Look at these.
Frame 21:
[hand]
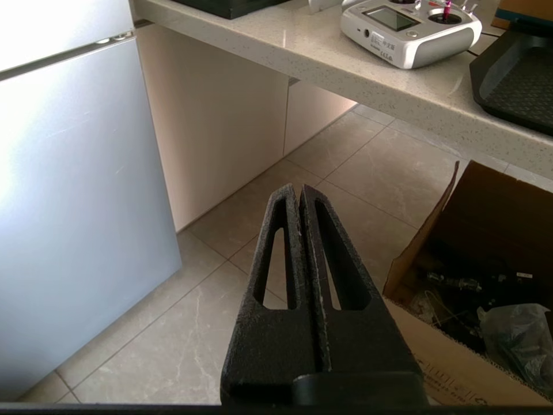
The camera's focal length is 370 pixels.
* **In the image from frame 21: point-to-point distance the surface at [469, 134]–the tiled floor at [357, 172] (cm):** 127
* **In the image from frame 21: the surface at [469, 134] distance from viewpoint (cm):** 50
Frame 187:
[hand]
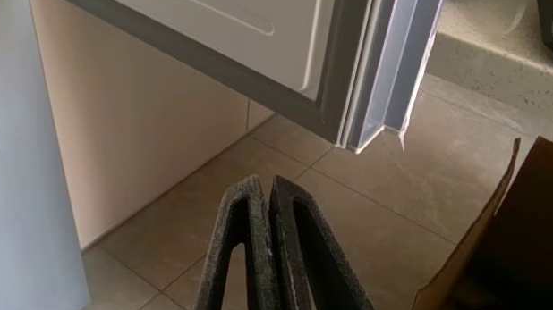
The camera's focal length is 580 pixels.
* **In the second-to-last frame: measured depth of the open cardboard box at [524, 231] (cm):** 126
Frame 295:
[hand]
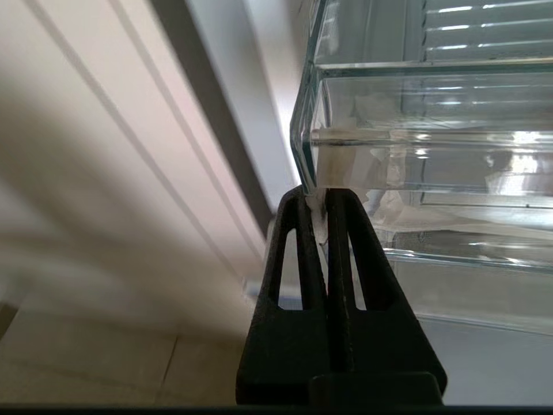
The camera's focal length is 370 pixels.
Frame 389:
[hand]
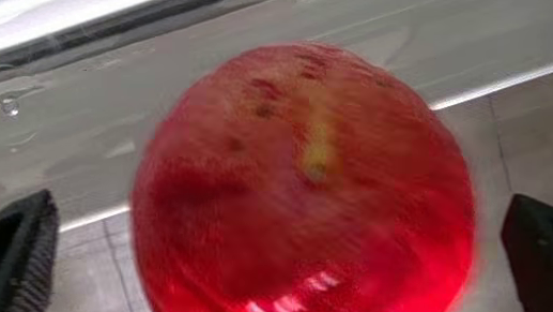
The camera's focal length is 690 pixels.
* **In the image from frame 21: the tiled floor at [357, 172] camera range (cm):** 177
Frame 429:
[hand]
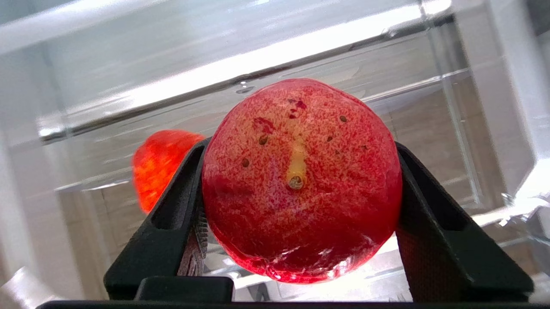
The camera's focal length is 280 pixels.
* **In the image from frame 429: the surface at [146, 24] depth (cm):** 28
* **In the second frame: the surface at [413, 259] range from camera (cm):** 151
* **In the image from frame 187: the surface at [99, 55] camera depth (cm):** 105
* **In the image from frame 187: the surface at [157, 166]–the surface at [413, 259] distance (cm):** 70
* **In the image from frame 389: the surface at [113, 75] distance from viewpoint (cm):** 27
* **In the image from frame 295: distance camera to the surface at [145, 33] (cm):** 22
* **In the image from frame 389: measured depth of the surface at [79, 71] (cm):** 26
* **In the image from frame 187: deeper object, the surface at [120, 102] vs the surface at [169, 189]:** surface at [169, 189]
